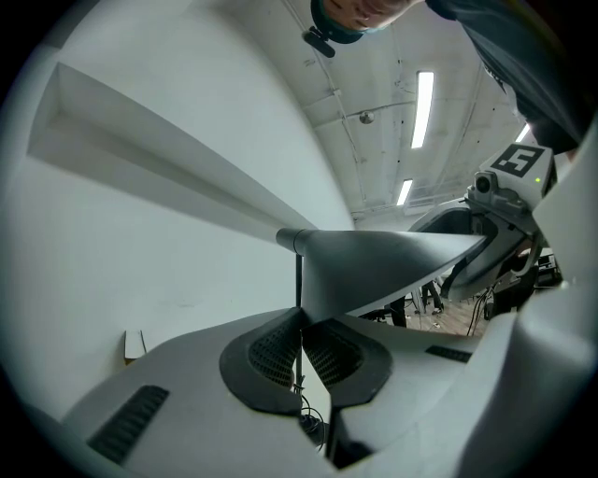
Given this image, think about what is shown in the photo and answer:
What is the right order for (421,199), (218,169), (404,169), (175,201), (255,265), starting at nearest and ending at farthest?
(175,201) < (218,169) < (255,265) < (404,169) < (421,199)

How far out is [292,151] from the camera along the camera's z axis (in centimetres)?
83.2

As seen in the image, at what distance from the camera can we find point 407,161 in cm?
234.6

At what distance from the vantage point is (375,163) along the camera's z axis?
2443 mm

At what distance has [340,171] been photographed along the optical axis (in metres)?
2.501

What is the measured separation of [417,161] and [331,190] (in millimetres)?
2414

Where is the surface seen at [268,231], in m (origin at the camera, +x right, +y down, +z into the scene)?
(-0.168, -0.039, 0.745)

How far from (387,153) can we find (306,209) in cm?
250.8

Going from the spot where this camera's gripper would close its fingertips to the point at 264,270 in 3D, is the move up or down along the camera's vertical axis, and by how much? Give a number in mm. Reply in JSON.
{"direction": "down", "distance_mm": 103}

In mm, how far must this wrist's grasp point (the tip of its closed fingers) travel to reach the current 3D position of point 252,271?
541

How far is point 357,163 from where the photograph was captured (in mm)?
2285

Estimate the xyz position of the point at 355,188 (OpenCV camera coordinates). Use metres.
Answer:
(1.275, -1.159, 3.020)

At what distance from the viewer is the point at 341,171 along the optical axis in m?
2.503

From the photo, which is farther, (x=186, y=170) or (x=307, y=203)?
(x=307, y=203)

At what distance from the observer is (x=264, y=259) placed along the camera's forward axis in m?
0.685

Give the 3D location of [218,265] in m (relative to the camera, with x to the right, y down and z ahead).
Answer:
(-0.290, 0.097, 0.454)

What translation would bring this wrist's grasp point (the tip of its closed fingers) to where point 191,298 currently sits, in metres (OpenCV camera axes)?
(-0.336, 0.128, 0.235)

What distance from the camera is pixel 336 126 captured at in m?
1.588

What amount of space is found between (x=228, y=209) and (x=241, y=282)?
0.301 metres

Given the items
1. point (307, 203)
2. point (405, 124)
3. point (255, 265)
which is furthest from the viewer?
point (405, 124)

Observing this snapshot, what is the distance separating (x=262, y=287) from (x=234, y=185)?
45.9 centimetres

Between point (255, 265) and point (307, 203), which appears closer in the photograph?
point (255, 265)

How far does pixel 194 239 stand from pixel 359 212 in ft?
14.434

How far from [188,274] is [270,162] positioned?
1.780ft

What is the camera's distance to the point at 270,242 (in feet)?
2.451

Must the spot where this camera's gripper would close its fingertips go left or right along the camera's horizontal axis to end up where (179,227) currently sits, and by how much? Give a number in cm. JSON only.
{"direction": "left", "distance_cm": 37.3}

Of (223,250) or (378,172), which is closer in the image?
(223,250)
